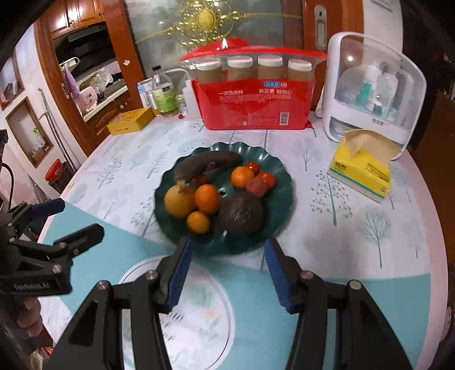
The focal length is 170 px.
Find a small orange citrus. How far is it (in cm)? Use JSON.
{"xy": [242, 174], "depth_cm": 28.5}
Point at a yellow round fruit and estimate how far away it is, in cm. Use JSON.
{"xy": [179, 198], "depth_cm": 25.6}
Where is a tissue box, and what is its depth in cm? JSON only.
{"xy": [131, 121], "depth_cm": 50.0}
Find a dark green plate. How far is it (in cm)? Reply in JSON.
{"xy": [278, 199], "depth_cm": 27.3}
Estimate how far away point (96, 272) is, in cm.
23.7
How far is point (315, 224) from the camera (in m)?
0.253
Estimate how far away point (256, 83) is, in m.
0.313
